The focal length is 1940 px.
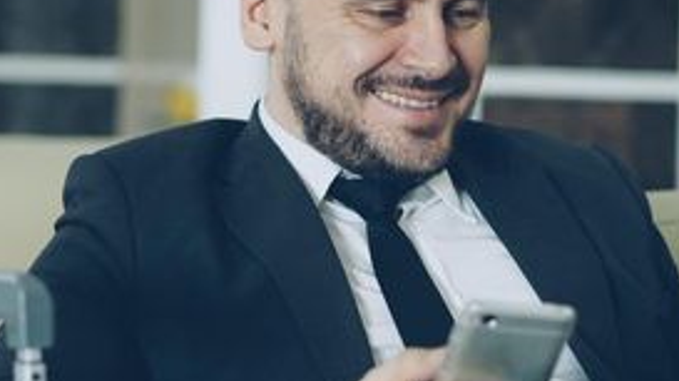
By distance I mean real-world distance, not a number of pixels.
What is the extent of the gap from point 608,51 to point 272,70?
9.53 ft

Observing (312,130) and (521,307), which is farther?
(312,130)

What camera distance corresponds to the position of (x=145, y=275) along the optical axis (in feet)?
5.89

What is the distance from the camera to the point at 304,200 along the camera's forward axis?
1.89m

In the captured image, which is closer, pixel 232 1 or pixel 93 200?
pixel 93 200

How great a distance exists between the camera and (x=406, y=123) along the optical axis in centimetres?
188

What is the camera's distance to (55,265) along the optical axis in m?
1.78

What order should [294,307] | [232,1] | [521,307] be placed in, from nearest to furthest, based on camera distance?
[521,307], [294,307], [232,1]

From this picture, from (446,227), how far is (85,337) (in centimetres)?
46

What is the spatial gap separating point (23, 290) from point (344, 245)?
1.78 ft

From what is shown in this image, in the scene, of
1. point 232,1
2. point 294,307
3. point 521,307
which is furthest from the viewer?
point 232,1

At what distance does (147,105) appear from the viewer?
622 centimetres

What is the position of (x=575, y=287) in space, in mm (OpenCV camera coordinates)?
(242, 99, 1978)

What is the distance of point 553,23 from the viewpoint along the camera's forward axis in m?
4.73

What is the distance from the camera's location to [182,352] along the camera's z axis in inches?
69.6

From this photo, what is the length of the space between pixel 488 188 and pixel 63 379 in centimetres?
55

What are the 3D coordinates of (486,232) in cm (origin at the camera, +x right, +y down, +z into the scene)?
(15, 4, 204)

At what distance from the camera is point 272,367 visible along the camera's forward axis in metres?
1.78

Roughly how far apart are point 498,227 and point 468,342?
26.6 inches

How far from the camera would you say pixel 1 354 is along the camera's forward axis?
68.8 inches

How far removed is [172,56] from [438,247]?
4384 mm

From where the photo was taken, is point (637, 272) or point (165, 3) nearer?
point (637, 272)

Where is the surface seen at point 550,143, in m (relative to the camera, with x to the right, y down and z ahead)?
(0.24, -0.05, 2.18)
